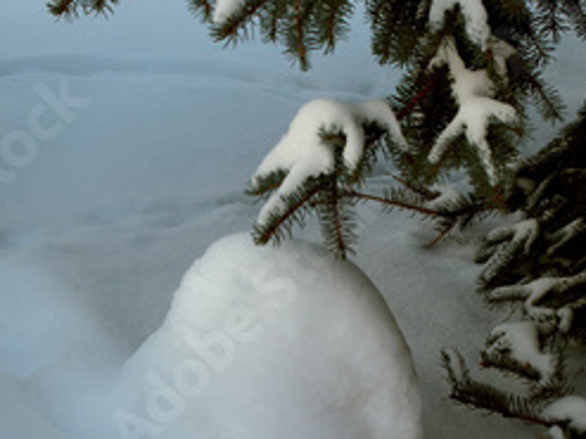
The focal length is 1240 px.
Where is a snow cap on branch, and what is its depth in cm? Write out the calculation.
Location: (319, 150)
Endpoints: (259, 214), (383, 100)
Apparent span = sqrt((383 - 259)^2 + (214 - 100)^2) = 168 px
Real span: about 23.0 cm
Depth = focal length * real span / apparent span = 1240 * 23.0 / 168 = 169.8 cm
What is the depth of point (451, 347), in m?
2.17
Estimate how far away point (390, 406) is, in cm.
181.4
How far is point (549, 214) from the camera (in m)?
2.16
